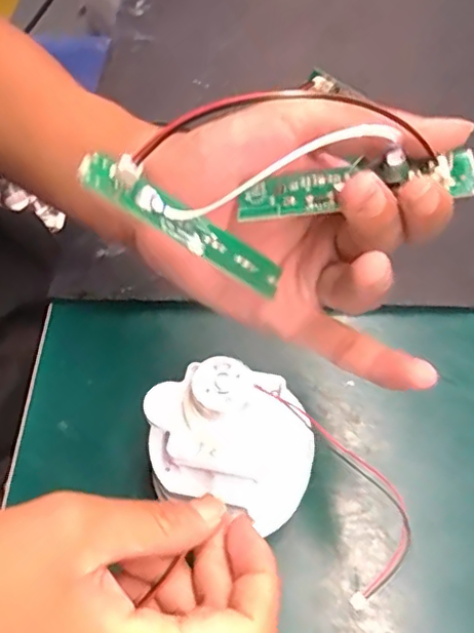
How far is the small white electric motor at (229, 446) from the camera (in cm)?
26.3
